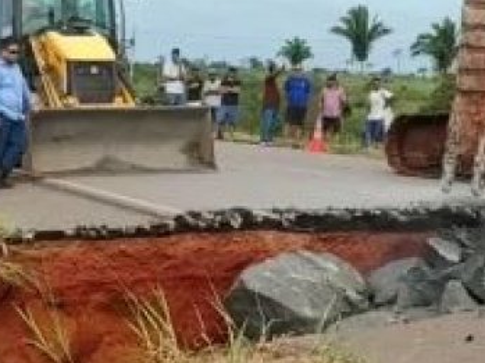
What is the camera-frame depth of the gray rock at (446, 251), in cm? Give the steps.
Opposite edges: (425, 251), (463, 251)
Actual span across the view ≈ 28.8 cm
Span in pixels = 463 − 425 = 38 px
Focal length ≈ 1280 px
Depth = focal length × actual span ÷ span in pixels = 1280 × 28.8 ÷ 38 = 970.1 cm
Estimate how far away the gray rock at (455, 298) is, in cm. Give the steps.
Opposite edges: (437, 304), (478, 304)
Actual span across the view ≈ 27.3 cm
Span in pixels = 478 − 437 = 41 px
Depth = focal length × actual span ÷ span in pixels = 1280 × 27.3 ÷ 41 = 852.3 cm
